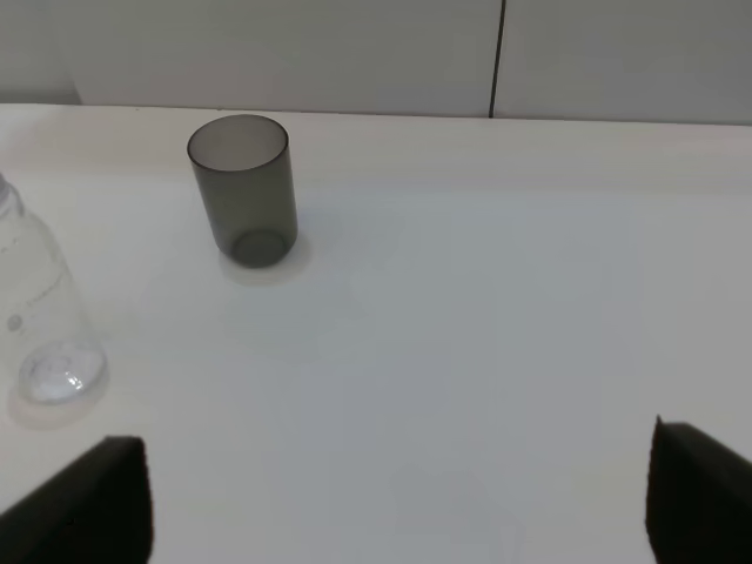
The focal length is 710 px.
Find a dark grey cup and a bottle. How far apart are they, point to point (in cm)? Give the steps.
Dark grey cup: at (244, 188), depth: about 46.2 cm
Bottle: at (42, 317), depth: about 40.4 cm
Offset across the image: about 13.0 cm
Depth offset = 46.2 - 40.4 = 5.8 cm
Total distance = sqrt(offset across the image^2 + depth offset^2) = sqrt(13.0^2 + 5.8^2) = 14.2 cm
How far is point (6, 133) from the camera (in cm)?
63.6
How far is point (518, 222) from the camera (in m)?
0.553
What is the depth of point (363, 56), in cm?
61.8
